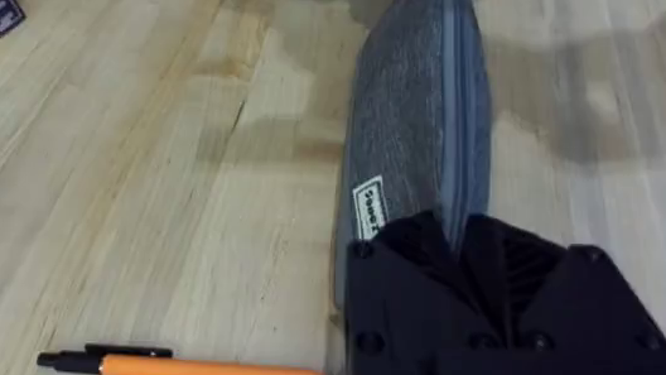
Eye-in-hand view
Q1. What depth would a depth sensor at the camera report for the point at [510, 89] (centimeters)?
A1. 34 centimeters

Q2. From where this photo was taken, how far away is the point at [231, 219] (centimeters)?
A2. 28 centimeters

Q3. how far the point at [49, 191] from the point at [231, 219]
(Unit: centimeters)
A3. 12 centimeters

